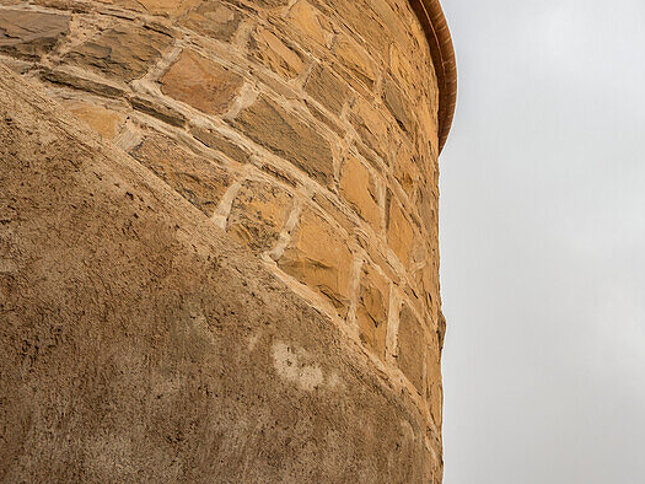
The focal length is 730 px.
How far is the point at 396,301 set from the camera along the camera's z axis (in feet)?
6.35

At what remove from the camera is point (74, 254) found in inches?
40.9

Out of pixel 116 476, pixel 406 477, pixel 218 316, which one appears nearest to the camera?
pixel 116 476

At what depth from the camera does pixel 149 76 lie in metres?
1.73

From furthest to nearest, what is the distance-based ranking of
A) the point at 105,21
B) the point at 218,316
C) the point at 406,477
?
the point at 105,21
the point at 406,477
the point at 218,316

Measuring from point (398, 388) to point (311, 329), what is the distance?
436mm

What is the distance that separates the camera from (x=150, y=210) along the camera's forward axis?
1.17m

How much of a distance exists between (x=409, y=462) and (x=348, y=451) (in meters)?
0.26

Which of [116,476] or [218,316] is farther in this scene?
[218,316]

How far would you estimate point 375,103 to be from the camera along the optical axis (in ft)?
8.19

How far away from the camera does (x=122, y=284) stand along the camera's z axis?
1077 millimetres

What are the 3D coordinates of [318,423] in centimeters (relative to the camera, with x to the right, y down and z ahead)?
(0, 31, 129)

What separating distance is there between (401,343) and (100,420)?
100cm

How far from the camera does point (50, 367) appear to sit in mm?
968

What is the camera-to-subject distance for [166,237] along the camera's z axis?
118cm

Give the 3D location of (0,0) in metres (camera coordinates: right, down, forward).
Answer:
(-0.85, -0.64, 2.00)

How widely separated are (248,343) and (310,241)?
0.46m

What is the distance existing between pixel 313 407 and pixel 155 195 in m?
0.45

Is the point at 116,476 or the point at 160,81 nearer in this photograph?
the point at 116,476

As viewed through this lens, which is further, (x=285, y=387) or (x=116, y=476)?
(x=285, y=387)

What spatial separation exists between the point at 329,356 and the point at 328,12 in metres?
1.64

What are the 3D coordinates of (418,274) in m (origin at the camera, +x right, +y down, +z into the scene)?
(0.30, 0.10, 2.26)

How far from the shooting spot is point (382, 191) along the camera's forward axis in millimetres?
2167
